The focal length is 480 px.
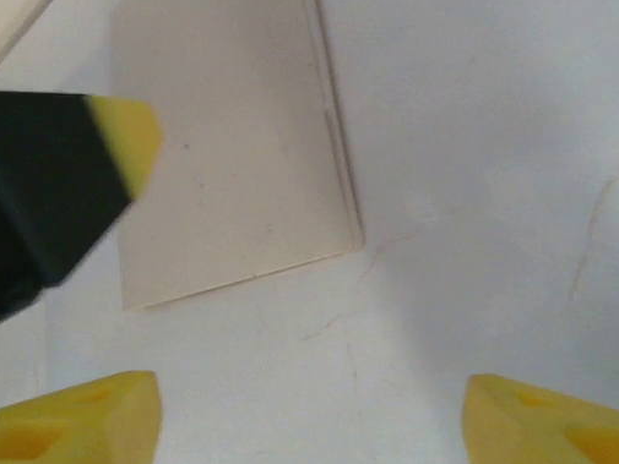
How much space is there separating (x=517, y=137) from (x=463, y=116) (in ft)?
0.10

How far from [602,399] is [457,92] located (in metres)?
0.16

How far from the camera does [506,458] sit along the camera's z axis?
77mm

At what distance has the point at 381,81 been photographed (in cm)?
29.0

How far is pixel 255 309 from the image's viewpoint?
1.123 ft

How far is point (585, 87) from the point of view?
0.719 ft

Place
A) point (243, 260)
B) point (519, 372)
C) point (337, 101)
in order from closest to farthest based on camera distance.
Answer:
point (519, 372) → point (337, 101) → point (243, 260)

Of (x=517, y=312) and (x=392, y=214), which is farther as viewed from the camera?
(x=392, y=214)

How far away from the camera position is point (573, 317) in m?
0.22

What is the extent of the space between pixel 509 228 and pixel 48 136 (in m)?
0.20

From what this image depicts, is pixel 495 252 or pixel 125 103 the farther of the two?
pixel 495 252

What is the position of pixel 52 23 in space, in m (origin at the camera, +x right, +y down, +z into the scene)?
(-0.350, -0.283, 0.640)

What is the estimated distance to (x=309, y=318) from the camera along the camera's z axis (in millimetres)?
311

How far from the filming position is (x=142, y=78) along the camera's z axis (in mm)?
467

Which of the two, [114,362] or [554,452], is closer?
[554,452]

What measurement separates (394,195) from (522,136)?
7.5 centimetres

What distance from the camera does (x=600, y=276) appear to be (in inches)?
8.29

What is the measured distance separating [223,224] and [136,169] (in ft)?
0.73

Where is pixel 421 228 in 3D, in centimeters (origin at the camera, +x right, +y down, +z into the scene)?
(6.1, -0.2, 26.6)

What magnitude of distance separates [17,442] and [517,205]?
22.2 cm

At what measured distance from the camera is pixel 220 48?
39.4 centimetres

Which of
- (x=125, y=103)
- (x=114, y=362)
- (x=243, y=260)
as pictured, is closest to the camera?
(x=125, y=103)

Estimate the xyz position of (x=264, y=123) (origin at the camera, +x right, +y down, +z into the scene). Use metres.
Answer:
(-0.033, -0.080, 0.351)
